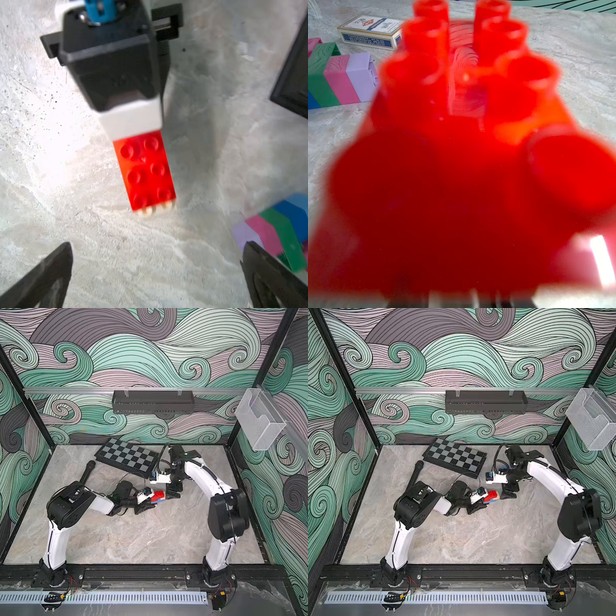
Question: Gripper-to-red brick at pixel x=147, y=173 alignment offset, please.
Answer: left: 6 millimetres, up: 12 millimetres

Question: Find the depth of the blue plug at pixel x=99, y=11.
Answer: 67 millimetres

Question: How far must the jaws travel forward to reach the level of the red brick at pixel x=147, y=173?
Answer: 53 millimetres

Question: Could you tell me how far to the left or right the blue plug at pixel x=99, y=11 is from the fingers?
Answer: left: 22 millimetres

